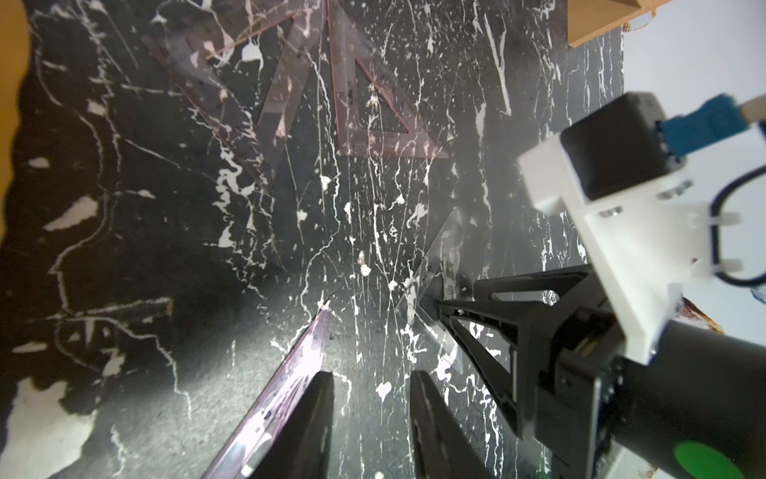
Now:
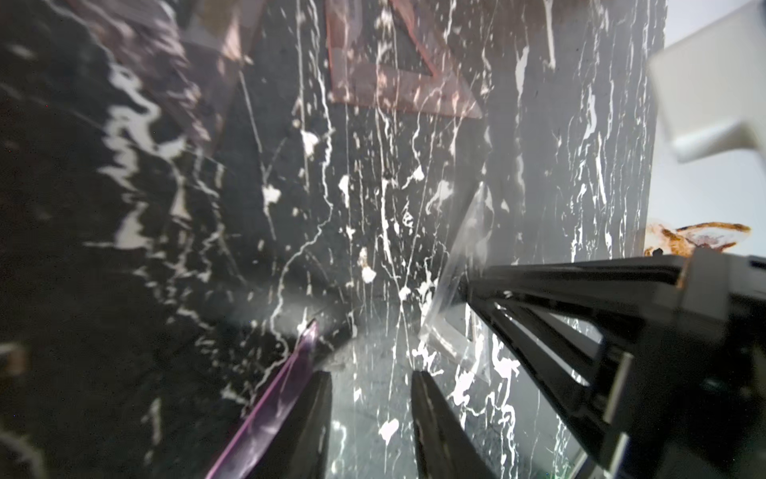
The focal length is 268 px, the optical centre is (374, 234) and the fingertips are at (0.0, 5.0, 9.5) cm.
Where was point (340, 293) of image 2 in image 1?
[346, 282]
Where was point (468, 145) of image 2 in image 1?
[438, 178]
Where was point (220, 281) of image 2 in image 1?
[271, 269]
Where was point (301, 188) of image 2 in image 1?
[320, 211]
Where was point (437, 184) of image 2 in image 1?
[414, 206]
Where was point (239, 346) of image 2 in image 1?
[281, 312]
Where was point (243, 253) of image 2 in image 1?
[284, 252]
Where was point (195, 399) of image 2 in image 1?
[255, 344]
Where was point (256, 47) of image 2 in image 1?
[293, 128]
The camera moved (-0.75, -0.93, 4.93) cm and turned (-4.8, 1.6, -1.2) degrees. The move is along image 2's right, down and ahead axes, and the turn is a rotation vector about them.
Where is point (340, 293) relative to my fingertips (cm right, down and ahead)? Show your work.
Match in image 1: (346, 282)
Lens distortion: small
With the camera's turn undone = (346, 282) rotated by (4.8, -1.6, 1.2) degrees = (338, 259)
Shift in y = 259 - 293 = -34 px
Pixels from centre = 259 - 234 = 25 px
Depth = (focal length · move down - pixels from centre · move ahead) / shift = (268 · (-0.93) - 25 · 4.93) / (-34) = (-249.24 - 123.25) / (-34) = -372.49 / (-34) = 11.0 cm
Right of the camera = (x - centre x) · depth / focal length = (340 - 374) · 11.0 / 268 = -1.4 cm
Down from the camera = (y - centre y) · depth / focal length = (293 - 234) · 11.0 / 268 = 2.4 cm
From the fingertips = (right, down, depth) - fingertips = (-1.4, 2.4, 11.0) - (0.0, 5.0, 9.5) = (-1.4, -2.6, 1.5) cm
Between the fingers? no
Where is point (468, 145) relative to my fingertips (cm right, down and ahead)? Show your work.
Match in image 1: (438, 178)
Lens distortion: small
With the camera's turn undone = (438, 178) rotated by (4.8, -1.6, 1.2) degrees = (433, 156)
Shift in x = 433 - 468 = -35 px
Pixels from centre = 433 - 374 = 59 px
Depth = (focal length · move right - pixels from centre · move ahead) / shift = (268 · (-0.75) - 59 · 4.93) / (-35) = (-201 - 290.87) / (-35) = -491.87 / (-35) = 14.1 cm
Right of the camera ≈ 5.0 cm
Down from the camera ≈ -4.4 cm
From the fingertips = (right, down, depth) - fingertips = (5.0, -4.4, 14.1) - (0.0, 5.0, 9.5) = (5.0, -9.4, 4.6) cm
Between the fingers? no
